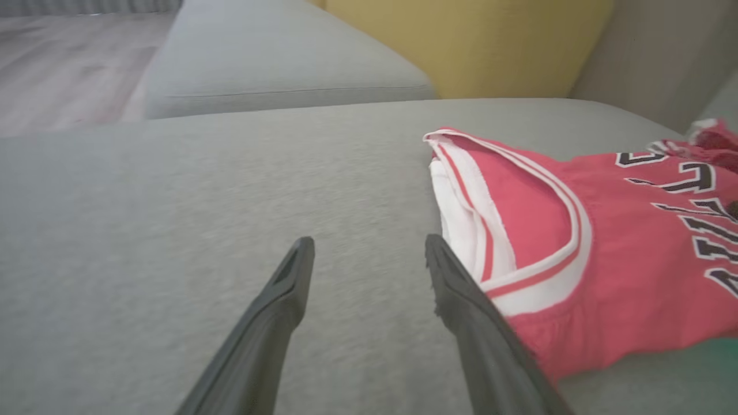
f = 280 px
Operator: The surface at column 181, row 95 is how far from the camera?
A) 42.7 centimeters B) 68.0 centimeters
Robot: A) 42.7 centimeters
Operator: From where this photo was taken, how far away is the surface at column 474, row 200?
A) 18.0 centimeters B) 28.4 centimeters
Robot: A) 18.0 centimeters
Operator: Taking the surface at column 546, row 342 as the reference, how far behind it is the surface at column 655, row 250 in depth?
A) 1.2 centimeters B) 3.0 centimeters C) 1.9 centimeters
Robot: B) 3.0 centimeters
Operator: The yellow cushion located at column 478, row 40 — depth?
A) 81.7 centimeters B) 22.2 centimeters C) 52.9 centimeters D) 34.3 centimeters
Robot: C) 52.9 centimeters
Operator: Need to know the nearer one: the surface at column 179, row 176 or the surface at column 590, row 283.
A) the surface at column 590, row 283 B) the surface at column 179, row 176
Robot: A) the surface at column 590, row 283
